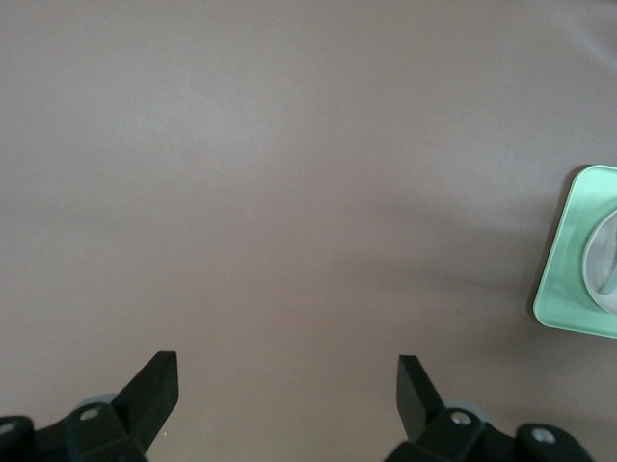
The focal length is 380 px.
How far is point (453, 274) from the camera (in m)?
0.602
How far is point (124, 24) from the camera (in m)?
0.538
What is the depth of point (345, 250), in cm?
59.5
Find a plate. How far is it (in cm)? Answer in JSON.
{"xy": [598, 253], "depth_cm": 57.7}
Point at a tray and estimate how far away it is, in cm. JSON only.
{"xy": [565, 278], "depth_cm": 59.6}
